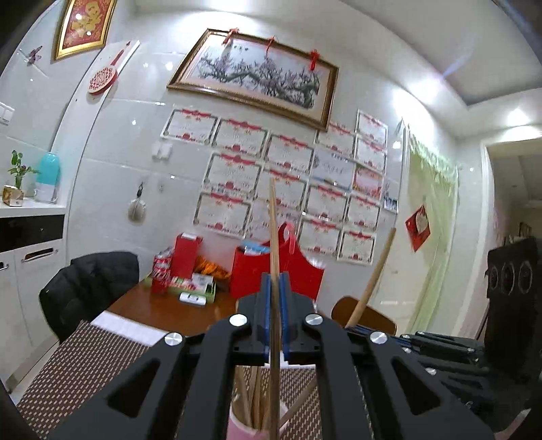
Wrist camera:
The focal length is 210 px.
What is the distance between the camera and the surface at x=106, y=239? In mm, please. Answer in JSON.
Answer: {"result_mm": 880}
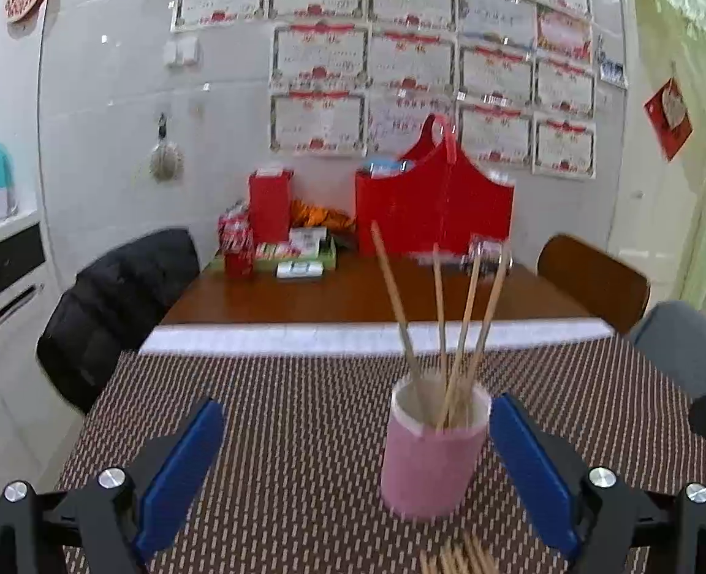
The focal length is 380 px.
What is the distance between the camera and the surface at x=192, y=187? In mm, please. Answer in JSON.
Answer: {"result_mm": 1027}
